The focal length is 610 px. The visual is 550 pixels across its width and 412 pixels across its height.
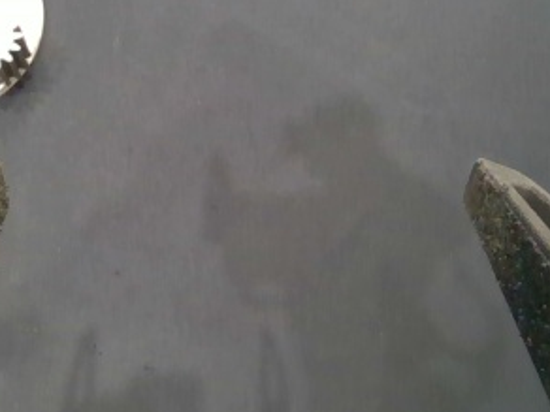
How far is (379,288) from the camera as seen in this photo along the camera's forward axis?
0.383 m

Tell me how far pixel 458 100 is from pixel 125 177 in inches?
8.74

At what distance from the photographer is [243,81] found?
39.8 cm

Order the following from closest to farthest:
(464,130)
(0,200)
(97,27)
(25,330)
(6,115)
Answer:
1. (0,200)
2. (25,330)
3. (6,115)
4. (97,27)
5. (464,130)

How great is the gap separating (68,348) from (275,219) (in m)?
0.146

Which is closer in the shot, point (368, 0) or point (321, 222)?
point (321, 222)

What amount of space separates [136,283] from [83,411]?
0.258 ft

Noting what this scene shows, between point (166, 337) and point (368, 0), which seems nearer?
point (166, 337)

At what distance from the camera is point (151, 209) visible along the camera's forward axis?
36.9cm

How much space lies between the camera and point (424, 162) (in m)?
0.407

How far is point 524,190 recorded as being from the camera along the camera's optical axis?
121mm

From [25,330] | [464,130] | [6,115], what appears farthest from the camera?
[464,130]

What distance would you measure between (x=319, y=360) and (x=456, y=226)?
0.121m

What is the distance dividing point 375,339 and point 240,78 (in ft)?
0.600

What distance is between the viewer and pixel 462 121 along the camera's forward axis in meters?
0.418

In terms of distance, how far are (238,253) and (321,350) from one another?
0.246 feet

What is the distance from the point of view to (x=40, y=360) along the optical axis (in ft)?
1.106

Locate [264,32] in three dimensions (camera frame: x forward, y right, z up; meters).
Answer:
(0.409, -0.008, 0.115)

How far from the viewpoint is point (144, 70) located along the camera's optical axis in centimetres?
38.8

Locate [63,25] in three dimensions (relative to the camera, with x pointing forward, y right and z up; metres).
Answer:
(0.385, -0.139, 0.119)

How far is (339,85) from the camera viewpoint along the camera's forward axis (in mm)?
409

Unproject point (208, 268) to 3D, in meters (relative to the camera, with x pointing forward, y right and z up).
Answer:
(0.367, -0.041, -0.037)
